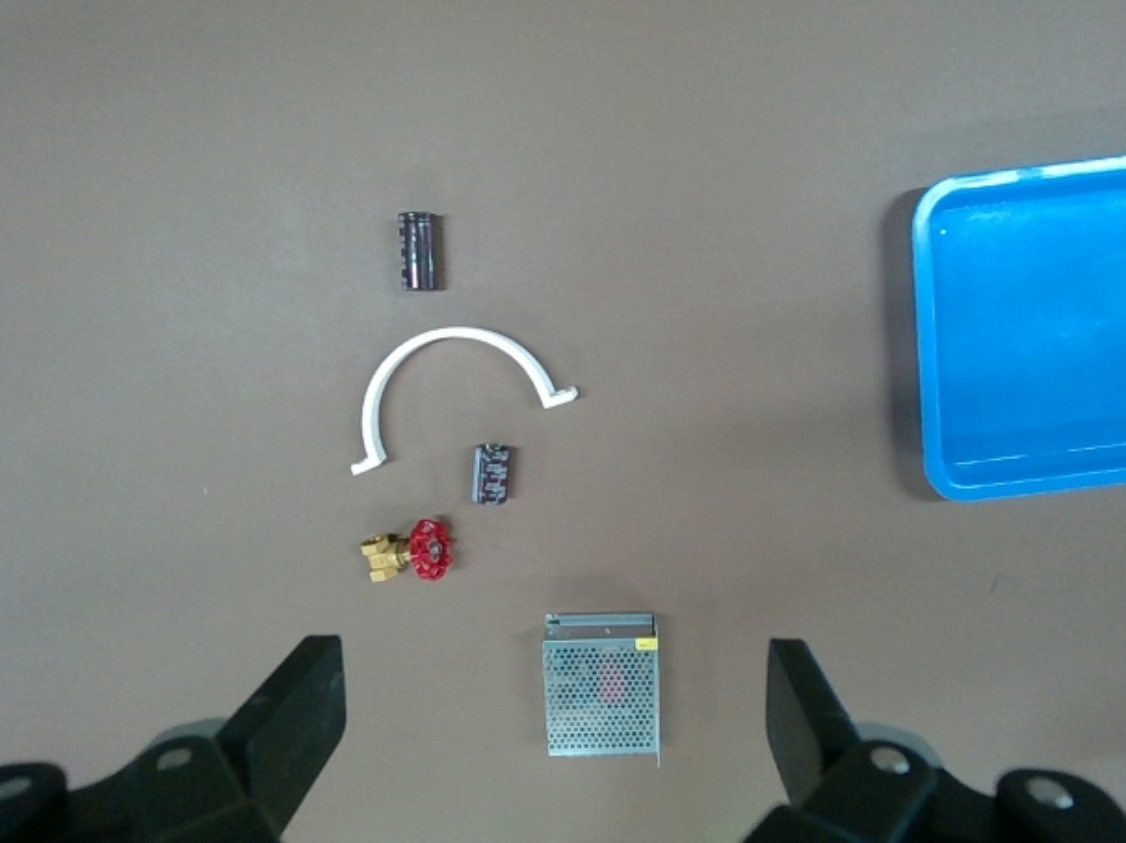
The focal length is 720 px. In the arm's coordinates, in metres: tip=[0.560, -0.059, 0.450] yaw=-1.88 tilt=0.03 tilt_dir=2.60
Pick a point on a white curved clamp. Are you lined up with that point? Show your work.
White curved clamp: pixel (550, 398)
Spot straight below the gripper: (593, 413)
Offset right in the picture ≈ -0.035 m
Offset up in the picture ≈ 0.016 m
Picture right, in the arm's axes = (cos(yaw), sin(yaw)) = (cos(-1.88), sin(-1.88)) = (-0.304, -0.953)
Picture up, in the arm's axes = (-sin(yaw), cos(yaw)) = (0.953, -0.304)
Move = offset right * picture right + offset up * picture up = -0.035 * (-0.304, -0.953) + 0.016 * (0.953, -0.304) = (0.026, 0.028) m
Goal = tip + move = (0.560, -0.059) + (0.026, 0.028) = (0.586, -0.031) m
Length of the move = sqrt(0.026^2 + 0.028^2) = 0.038 m
Lined up (within 0.02 m)? 0.038 >= 0.02, so no
